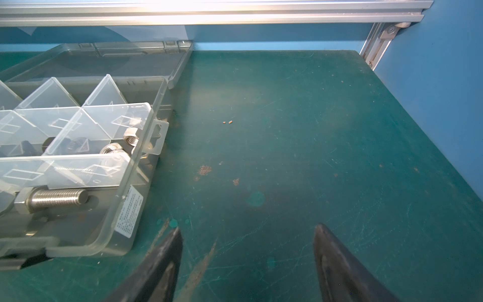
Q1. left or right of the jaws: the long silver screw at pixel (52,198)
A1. I'm going with left.

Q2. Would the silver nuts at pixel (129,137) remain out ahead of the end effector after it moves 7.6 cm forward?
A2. Yes.

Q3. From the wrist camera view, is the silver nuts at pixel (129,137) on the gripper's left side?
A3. Yes.

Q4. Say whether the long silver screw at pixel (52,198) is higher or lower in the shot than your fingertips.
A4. The long silver screw at pixel (52,198) is higher in the shot.

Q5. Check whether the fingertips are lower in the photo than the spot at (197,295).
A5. No.

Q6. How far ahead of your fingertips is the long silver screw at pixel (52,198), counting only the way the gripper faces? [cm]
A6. About 7.0 cm.

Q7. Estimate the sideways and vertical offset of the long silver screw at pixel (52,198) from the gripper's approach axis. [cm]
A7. Go 19.9 cm to the left and 3.4 cm down.

